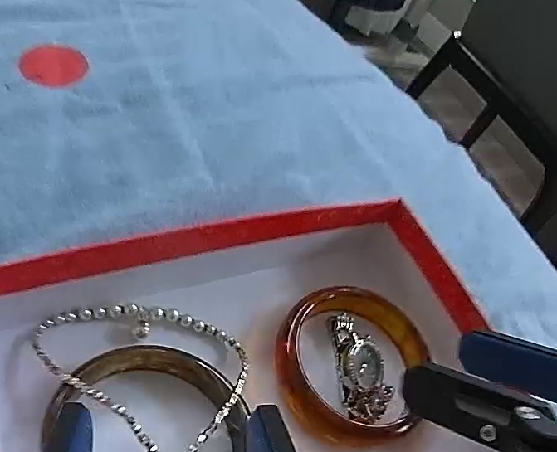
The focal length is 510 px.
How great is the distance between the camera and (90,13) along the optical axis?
34.4 centimetres

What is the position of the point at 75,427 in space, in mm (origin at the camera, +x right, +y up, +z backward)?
(-43, -44, -99)

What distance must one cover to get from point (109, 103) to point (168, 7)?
0.159 metres

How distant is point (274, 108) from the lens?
0.327 meters

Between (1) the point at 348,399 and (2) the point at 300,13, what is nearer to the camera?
(1) the point at 348,399

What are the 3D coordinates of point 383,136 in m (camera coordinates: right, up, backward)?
(0.078, 0.065, -0.364)

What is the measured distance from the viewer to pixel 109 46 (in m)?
0.318

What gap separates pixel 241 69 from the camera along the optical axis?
0.351 metres

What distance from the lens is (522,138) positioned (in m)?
0.870

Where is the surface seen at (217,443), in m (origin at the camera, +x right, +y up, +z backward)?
(-0.020, -0.079, -0.173)

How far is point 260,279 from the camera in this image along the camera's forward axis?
227 millimetres

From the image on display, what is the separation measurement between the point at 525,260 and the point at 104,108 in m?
0.302

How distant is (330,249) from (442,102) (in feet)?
5.513

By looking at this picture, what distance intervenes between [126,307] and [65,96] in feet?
0.475

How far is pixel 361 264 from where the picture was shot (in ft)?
0.827

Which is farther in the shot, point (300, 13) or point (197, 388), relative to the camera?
point (300, 13)

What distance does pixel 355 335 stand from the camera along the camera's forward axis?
22.3 centimetres

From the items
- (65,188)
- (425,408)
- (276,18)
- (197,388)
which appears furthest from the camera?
(276,18)

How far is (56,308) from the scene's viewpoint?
6.81 inches

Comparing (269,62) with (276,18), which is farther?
(276,18)

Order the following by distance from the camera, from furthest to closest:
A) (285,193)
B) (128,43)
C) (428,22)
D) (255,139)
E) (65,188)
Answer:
(428,22), (128,43), (255,139), (285,193), (65,188)

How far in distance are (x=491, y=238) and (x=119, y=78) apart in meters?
0.269

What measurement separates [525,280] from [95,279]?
283 millimetres
